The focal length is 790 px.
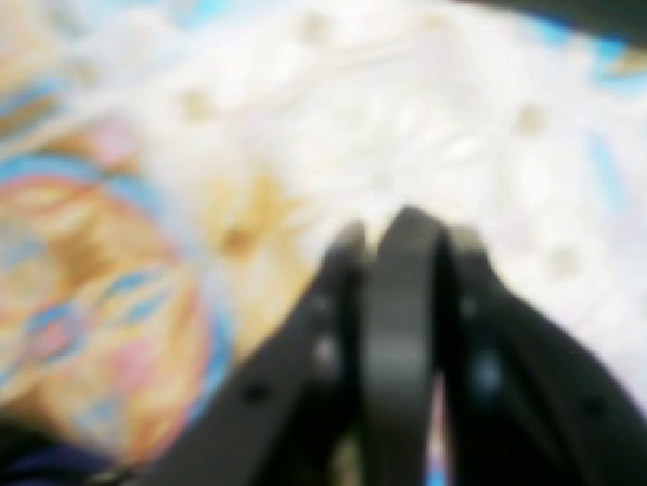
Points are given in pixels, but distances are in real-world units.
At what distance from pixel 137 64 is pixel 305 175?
46mm

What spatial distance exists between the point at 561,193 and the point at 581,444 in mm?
116

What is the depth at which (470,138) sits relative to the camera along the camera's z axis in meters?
0.18

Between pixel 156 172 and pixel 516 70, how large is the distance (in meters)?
0.09

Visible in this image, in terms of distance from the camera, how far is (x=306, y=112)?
18.8cm

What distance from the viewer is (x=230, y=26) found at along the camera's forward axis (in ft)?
0.62

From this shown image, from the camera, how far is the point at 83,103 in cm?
19.8

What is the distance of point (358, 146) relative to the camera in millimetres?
187

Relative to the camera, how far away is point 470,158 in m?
0.18

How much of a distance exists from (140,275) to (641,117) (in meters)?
0.12

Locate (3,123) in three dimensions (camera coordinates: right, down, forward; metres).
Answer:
(-0.075, -0.027, 0.202)

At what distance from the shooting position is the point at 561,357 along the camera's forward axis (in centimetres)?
8.4

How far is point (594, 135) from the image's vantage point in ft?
0.58

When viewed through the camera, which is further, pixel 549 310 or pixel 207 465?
pixel 549 310

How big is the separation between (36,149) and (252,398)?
0.452 feet

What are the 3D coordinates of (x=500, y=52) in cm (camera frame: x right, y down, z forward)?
(4.0, -4.2, 17.9)

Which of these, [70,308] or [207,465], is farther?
[70,308]

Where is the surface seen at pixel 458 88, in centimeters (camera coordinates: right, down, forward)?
(3.1, -3.4, 18.1)

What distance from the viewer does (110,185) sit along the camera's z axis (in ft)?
0.65

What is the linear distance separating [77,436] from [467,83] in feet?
0.43
